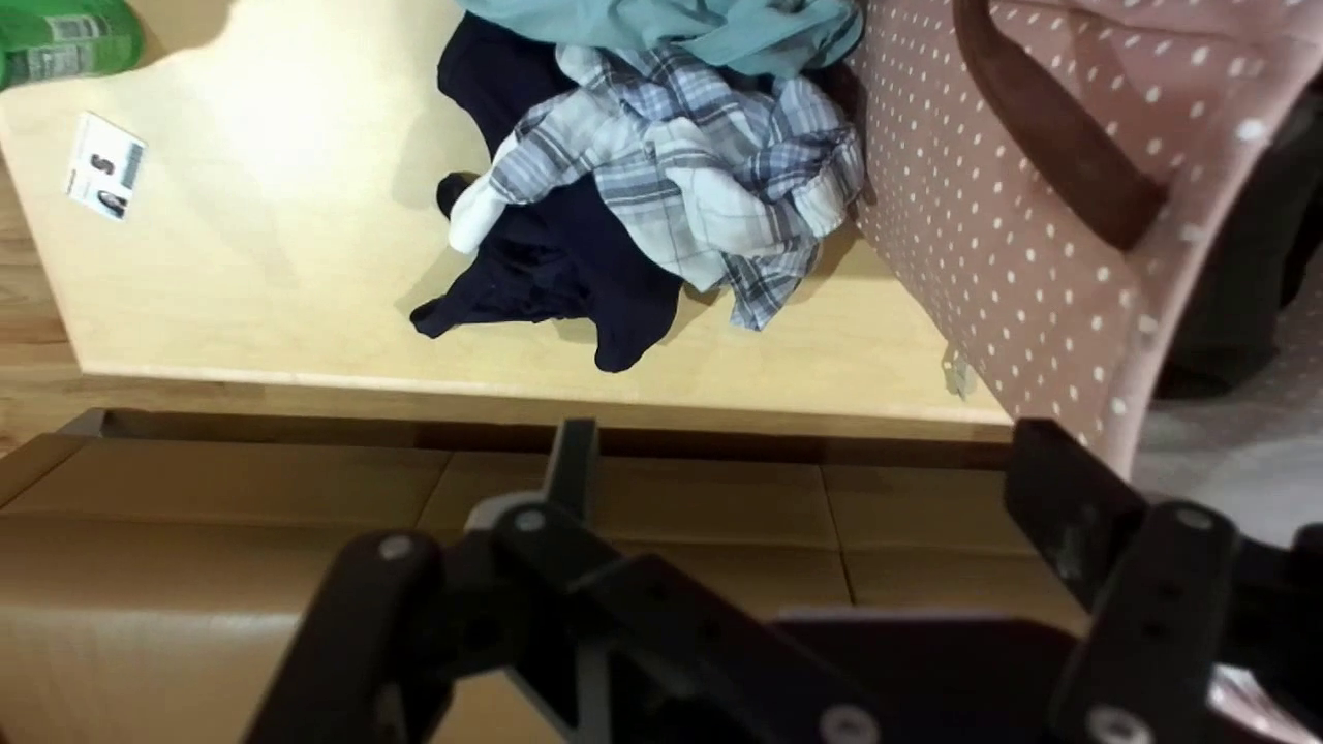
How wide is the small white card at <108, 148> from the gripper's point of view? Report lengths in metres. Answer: 0.057 metres.
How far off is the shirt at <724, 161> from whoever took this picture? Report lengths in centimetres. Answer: 50.7 centimetres.
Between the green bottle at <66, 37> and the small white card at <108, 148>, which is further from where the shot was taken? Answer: The small white card.
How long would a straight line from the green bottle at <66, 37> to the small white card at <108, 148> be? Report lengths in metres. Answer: 0.140 metres.
